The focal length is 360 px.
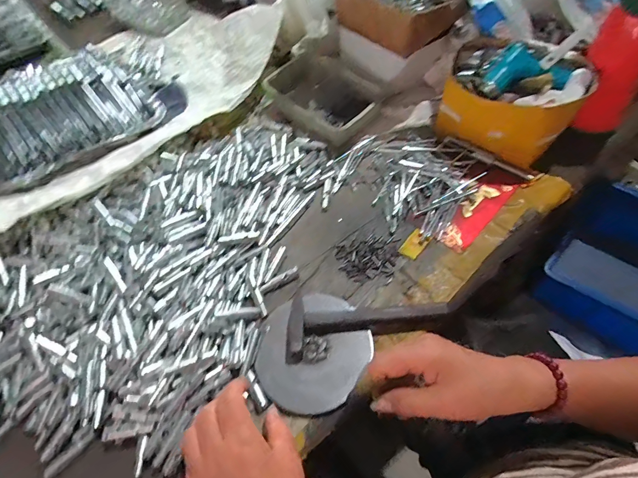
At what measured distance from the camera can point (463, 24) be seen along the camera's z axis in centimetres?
60.9

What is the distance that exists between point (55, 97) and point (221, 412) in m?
0.534

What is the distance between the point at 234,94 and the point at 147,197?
23.1cm

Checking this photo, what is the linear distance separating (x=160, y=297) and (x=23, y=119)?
355mm

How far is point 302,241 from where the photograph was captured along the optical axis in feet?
1.575

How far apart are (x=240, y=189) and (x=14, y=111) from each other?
13.39 inches

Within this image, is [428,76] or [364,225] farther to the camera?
[428,76]

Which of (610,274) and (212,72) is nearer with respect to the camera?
(212,72)

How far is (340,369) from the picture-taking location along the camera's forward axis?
37.1cm

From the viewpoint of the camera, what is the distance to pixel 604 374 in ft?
1.059

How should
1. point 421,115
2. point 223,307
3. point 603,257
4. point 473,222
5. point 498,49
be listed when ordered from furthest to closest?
1. point 603,257
2. point 421,115
3. point 498,49
4. point 473,222
5. point 223,307

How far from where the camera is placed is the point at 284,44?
673 mm

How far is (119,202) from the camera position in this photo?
0.497 m

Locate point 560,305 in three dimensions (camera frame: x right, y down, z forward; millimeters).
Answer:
(561, 156, 791)

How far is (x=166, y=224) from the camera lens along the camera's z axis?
17.93 inches

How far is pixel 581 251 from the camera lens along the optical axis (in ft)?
3.093

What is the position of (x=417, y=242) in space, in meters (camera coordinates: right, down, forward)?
(0.128, 0.006, 0.455)

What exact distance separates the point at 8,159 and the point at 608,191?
1178 millimetres

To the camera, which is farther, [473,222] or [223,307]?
[473,222]

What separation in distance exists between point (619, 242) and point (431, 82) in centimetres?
70.8

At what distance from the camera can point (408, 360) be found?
30.8 centimetres

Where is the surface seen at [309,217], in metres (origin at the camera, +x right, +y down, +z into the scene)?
(-0.011, -0.029, 0.504)

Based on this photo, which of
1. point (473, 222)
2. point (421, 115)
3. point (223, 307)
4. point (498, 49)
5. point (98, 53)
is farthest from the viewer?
point (98, 53)
